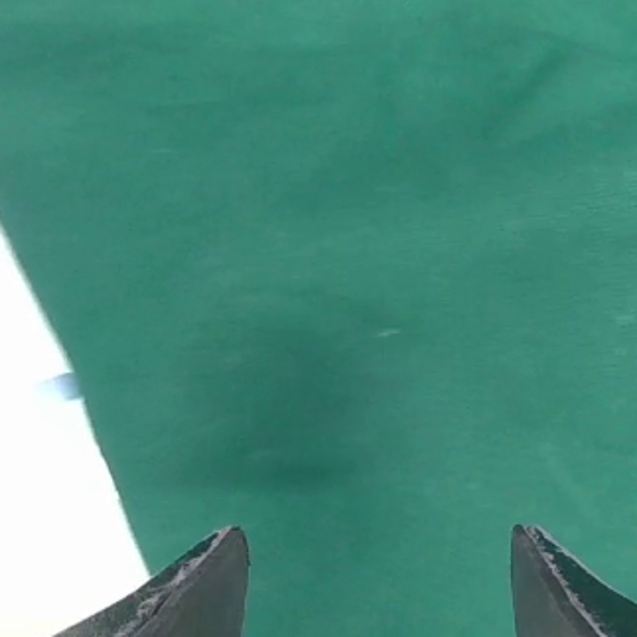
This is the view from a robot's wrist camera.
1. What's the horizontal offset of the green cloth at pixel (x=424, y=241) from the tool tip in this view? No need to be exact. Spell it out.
one centimetre to the right
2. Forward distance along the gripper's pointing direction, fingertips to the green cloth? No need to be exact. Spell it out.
eight centimetres
